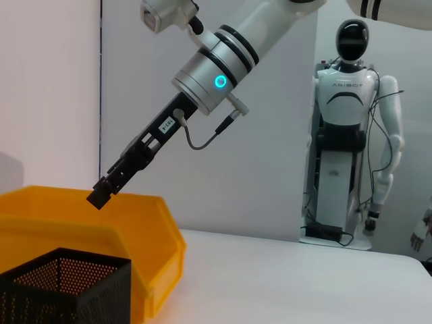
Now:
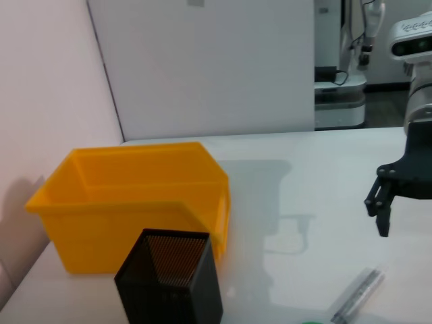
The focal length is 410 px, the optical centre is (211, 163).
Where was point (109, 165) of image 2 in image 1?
[60, 208]
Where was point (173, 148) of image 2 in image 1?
[133, 199]
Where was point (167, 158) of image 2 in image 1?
[124, 209]
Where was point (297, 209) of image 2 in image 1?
[259, 303]
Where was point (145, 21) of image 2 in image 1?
[148, 104]
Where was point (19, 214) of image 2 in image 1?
out of view
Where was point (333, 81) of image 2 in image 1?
[338, 241]
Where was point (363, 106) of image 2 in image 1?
hidden
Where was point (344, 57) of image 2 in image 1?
[351, 220]
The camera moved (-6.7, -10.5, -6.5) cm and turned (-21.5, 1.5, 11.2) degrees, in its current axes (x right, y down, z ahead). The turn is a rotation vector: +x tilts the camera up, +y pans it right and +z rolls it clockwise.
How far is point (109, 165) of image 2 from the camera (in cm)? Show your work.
Match in image 1: (60, 208)
Lens distortion: small
With the camera's turn undone = (60, 208) rotated by (21.5, -1.5, -11.2) degrees = (42, 83)
Shift in y = 83 − 165 = -82 px
Pixels from centre = 83 − 163 = -80 px
Depth = (focal length × move down − pixels from centre × move ahead) / shift = (410 × (-10.5) − (-80) × (-6.5)) / (-82) = (-4305 − 520) / (-82) = -4825 / (-82) = 58.8 cm
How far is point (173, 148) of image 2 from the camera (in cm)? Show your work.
Match in image 1: (133, 199)
Lens distortion: small
With the camera's turn undone = (133, 199) rotated by (21.5, -1.5, -11.2) degrees = (112, 59)
Shift in y = 59 − 148 = -89 px
Pixels from centre = 59 − 163 = -104 px
Depth = (focal length × move down − pixels from centre × move ahead) / shift = (410 × (-10.5) − (-104) × (-6.5)) / (-89) = (-4305 − 676) / (-89) = -4981 / (-89) = 56.0 cm
